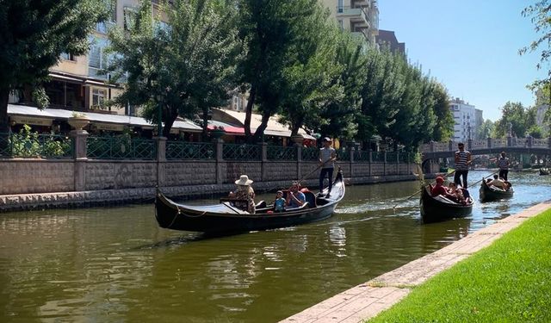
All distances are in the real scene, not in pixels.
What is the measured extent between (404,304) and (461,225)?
1210 centimetres

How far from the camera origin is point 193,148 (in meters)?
29.6

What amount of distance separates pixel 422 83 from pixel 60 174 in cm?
4900

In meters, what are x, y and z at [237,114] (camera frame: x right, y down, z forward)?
(-2.92, -3.54, 45.75)

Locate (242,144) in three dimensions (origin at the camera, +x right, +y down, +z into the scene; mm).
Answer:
(-1843, -957, 33375)

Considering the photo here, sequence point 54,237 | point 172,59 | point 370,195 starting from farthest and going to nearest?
point 370,195
point 172,59
point 54,237

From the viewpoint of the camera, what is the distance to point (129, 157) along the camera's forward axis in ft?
84.7

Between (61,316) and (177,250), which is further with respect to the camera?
(177,250)

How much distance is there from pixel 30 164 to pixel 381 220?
1222 centimetres

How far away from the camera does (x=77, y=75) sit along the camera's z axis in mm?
33938

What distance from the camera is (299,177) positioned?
38906 millimetres

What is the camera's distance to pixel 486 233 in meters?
12.5

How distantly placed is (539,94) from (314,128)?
1611 cm

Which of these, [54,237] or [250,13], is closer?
[54,237]

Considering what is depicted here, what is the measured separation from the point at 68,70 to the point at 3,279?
2630 centimetres

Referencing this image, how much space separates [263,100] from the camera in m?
34.7

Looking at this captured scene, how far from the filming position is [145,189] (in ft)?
84.0

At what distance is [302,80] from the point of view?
33.8 m

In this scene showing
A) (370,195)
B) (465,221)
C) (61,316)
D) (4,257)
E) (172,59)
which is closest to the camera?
(61,316)

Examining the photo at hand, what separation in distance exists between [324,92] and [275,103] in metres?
3.82

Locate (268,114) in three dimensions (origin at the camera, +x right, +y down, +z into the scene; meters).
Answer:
(-0.43, -2.77, 35.16)

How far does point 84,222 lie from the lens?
57.0ft

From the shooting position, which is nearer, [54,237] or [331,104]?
[54,237]
